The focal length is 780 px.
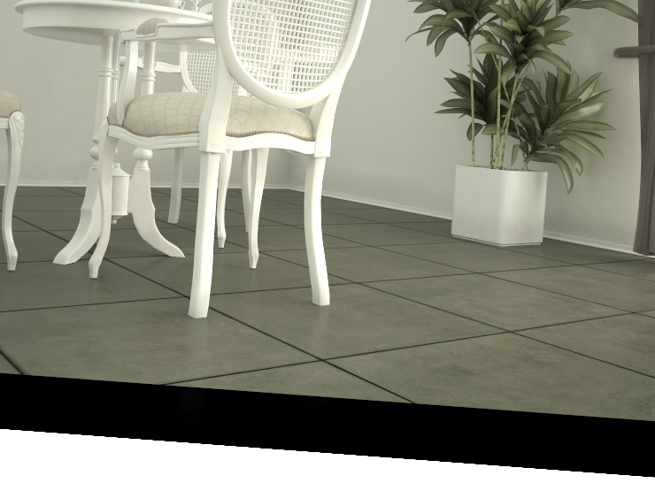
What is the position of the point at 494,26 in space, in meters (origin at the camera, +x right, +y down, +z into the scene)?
(0.74, -0.97, 3.41)

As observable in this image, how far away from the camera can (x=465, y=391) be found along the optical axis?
159 cm

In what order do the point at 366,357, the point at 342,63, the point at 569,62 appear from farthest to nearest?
the point at 569,62, the point at 342,63, the point at 366,357

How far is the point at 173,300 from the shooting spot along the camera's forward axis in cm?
214

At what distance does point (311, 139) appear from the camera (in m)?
2.13

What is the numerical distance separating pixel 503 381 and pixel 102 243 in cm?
123

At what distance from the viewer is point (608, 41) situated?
3822mm

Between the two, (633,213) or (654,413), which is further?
(633,213)

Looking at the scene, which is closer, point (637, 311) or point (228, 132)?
point (228, 132)

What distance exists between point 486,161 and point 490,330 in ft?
8.27

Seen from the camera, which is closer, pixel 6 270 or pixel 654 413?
pixel 654 413

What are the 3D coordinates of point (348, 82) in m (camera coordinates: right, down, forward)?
(0.15, -1.13, 5.39)

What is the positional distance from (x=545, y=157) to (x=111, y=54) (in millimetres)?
2232

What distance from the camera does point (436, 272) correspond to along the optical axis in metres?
2.87

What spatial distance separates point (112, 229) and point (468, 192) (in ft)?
5.52

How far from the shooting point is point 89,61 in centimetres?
486

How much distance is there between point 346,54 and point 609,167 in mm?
2225

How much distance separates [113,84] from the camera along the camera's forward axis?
269cm

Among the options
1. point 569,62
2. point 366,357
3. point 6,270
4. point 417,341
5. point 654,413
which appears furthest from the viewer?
point 569,62

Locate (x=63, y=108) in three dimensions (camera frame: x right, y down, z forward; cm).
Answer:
(-167, -86, 481)

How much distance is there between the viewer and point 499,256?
3.39 metres

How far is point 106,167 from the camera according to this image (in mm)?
2259

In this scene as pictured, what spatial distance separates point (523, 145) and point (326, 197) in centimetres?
198
